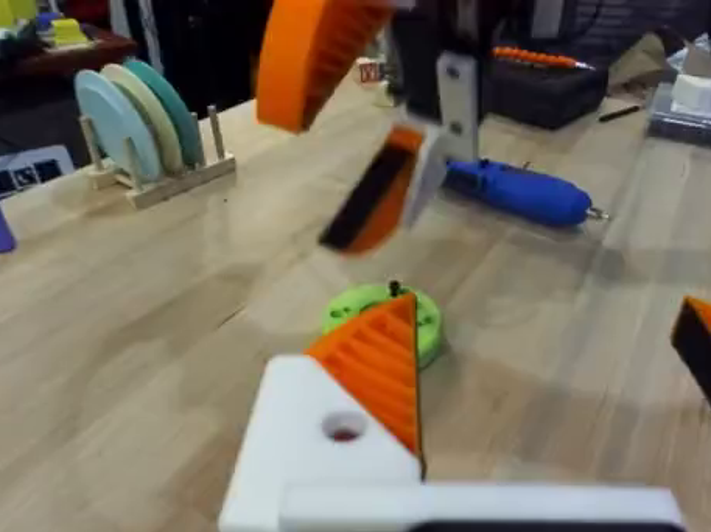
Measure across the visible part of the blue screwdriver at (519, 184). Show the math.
Physical span ~ 4.9 cm
Edges: (510, 214), (524, 168)
Apparent span = sqrt((524 - 510)**2 + (214 - 168)**2) = 48 px
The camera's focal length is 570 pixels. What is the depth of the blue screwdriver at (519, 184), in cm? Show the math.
Depth = focal length * physical span / apparent span = 570 * 4.9 / 48 = 58.2 cm
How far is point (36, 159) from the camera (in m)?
1.374
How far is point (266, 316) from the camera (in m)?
0.439
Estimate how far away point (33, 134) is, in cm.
136.8
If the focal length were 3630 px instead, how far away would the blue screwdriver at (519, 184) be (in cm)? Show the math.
Depth = focal length * physical span / apparent span = 3630 * 4.9 / 48 = 370.6 cm
